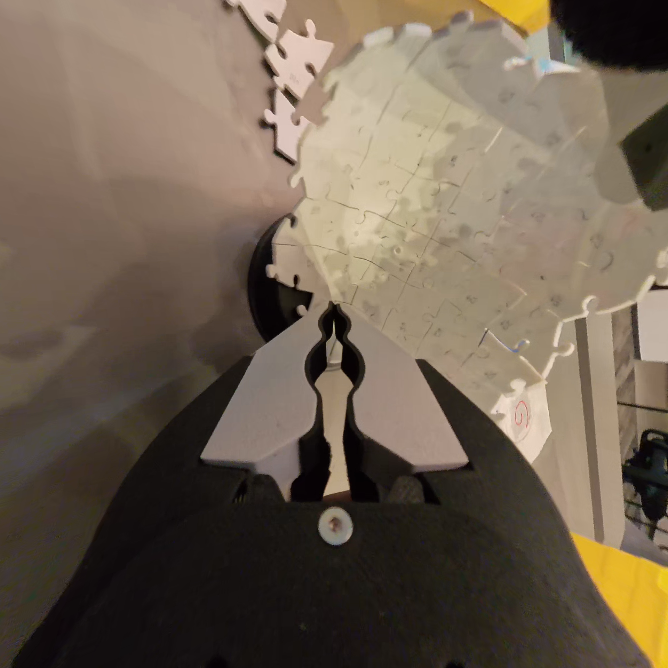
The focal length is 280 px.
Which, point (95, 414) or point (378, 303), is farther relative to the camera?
point (378, 303)

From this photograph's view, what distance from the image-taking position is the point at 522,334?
0.12 metres

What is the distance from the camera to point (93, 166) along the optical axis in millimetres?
103

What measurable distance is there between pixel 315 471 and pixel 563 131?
0.18 metres

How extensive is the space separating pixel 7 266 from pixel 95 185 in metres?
0.04

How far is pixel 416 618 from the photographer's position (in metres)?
0.04

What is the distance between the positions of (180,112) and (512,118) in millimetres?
129

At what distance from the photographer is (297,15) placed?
0.477ft

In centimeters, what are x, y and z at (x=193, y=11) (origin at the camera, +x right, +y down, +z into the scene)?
(-5.9, -13.7, 11.9)

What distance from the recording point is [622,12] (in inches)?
1.42

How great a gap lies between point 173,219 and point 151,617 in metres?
0.12

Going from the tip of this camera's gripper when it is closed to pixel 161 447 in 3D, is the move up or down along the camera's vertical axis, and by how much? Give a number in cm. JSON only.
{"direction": "down", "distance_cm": 4.2}

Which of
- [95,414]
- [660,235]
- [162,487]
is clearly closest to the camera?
[162,487]

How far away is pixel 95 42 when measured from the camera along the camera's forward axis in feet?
0.33

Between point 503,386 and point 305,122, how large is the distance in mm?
162

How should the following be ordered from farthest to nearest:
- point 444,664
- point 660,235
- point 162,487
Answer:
point 660,235, point 162,487, point 444,664

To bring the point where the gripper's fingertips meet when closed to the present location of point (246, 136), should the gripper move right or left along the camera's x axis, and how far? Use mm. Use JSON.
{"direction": "left", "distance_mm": 42}

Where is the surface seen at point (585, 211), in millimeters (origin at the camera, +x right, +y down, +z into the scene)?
(89, -44, 100)

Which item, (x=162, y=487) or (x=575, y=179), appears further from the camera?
(x=575, y=179)

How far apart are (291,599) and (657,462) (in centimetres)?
308.5

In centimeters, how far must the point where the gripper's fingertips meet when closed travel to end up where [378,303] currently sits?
2.5

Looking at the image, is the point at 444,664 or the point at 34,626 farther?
the point at 34,626

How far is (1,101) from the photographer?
90mm

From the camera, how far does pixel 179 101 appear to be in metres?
0.12

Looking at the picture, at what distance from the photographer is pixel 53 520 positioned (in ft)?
0.33

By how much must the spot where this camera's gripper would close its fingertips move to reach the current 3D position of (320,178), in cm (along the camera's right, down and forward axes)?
(-0.6, -4.9, -3.7)

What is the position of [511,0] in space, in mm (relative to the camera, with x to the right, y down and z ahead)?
(151, -285, 239)
